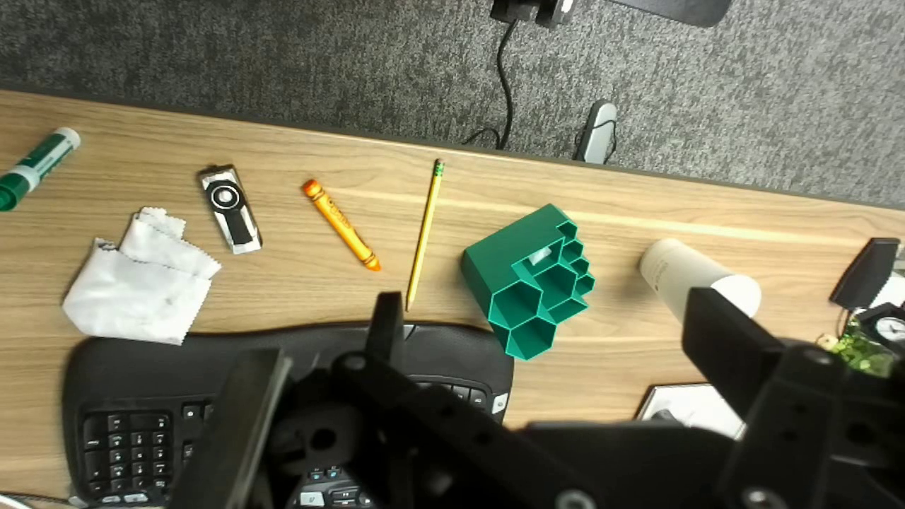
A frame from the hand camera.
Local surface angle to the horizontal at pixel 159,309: 11°
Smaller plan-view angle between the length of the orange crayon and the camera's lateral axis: 61°
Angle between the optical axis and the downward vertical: 33°
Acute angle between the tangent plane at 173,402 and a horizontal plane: 17°
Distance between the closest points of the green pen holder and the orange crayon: 0.083 m
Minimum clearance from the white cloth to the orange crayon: 0.107 m
